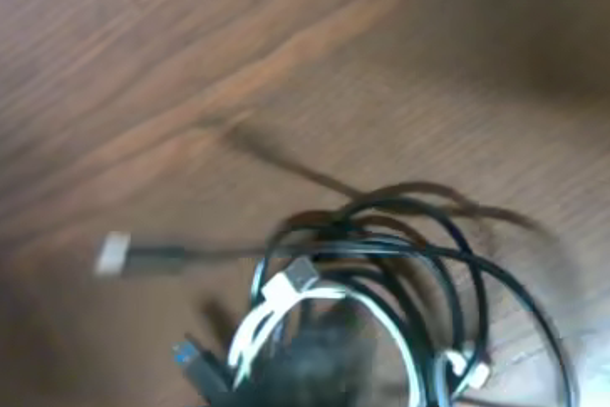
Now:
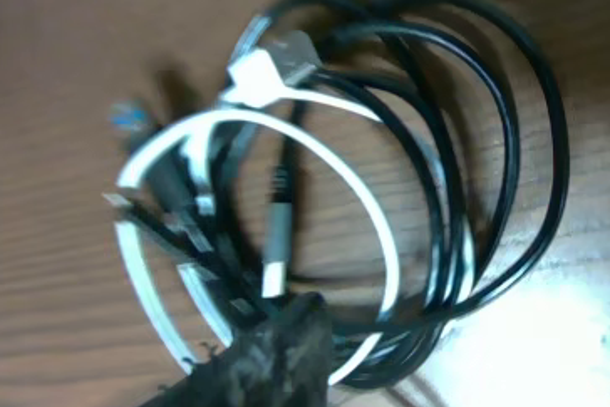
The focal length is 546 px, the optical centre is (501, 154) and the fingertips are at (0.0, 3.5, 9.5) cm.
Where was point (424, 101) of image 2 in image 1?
[391, 275]
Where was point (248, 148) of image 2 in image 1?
[281, 336]
